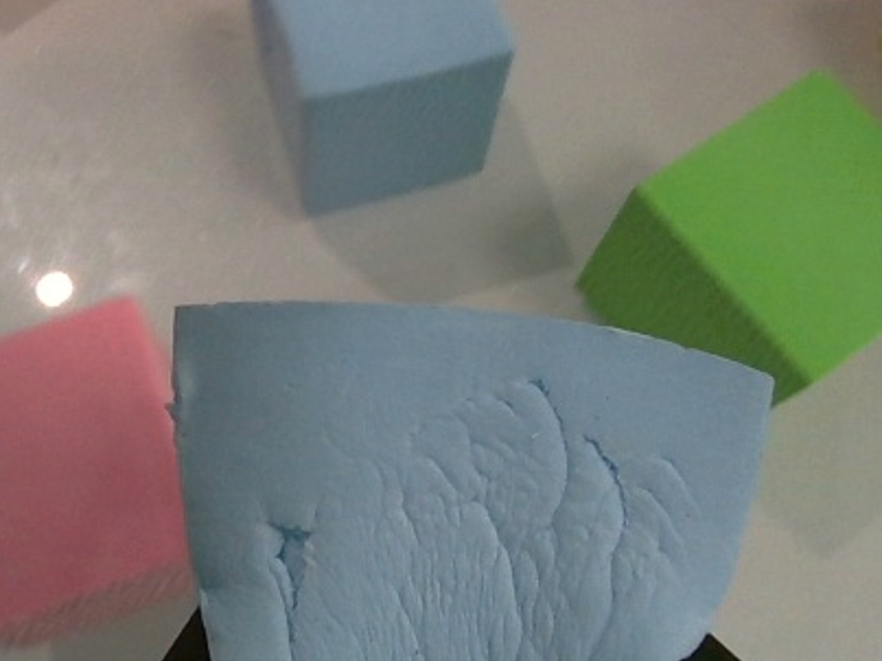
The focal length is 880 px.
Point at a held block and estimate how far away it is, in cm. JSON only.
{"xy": [465, 583], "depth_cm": 7.6}
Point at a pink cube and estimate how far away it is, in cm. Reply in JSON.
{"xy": [40, 471], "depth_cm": 18.6}
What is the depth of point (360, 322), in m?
0.075
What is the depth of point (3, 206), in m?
0.280
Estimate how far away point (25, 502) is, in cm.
18.4
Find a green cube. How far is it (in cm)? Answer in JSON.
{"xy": [782, 230], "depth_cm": 20.3}
